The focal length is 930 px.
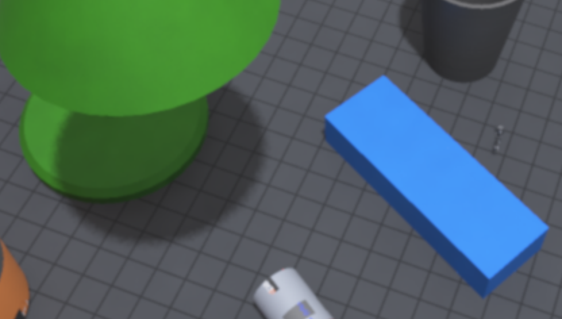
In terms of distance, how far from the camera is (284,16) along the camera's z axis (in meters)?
0.744

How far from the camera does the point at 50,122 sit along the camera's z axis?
681mm

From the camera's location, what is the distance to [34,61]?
0.411m

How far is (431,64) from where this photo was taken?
0.702m

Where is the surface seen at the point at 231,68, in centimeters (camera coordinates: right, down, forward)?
(-2.2, -4.0, 41.3)

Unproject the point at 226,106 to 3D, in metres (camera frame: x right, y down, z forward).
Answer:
(-0.041, -0.040, 0.702)

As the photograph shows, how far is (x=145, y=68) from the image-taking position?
39.8 centimetres

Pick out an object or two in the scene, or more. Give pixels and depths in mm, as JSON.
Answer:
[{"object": "block", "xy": [435, 185], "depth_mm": 618}]

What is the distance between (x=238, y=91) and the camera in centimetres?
70.8

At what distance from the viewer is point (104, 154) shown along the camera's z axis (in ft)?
2.178

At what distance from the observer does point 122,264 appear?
63.9 cm
